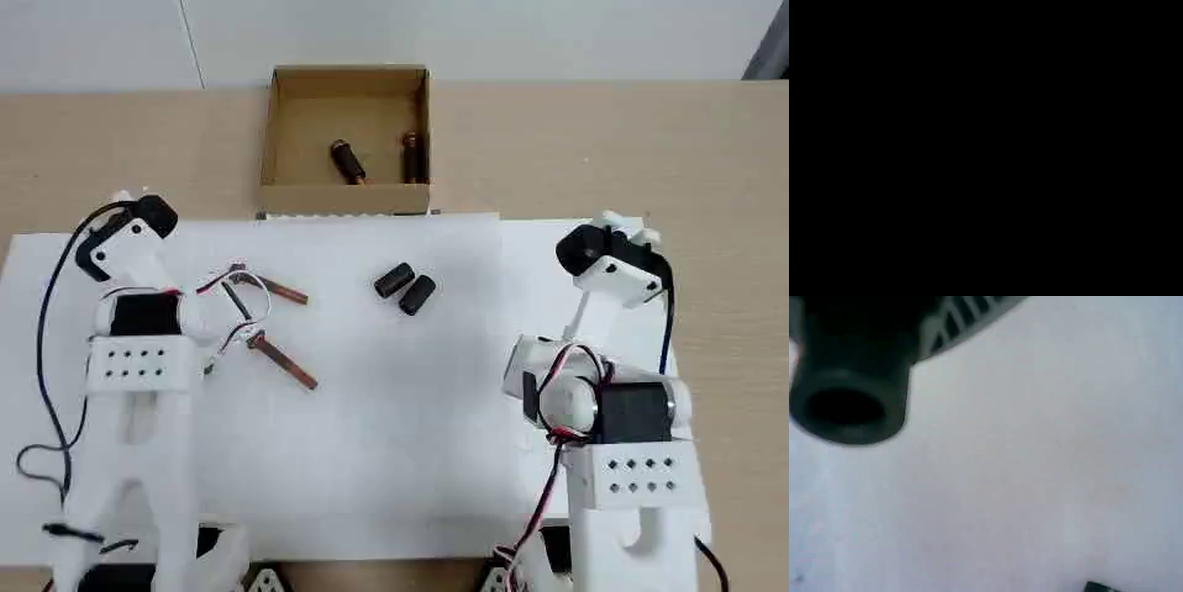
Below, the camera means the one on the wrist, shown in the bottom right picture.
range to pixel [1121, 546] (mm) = 210
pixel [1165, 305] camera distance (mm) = 189
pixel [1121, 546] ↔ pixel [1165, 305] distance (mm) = 173
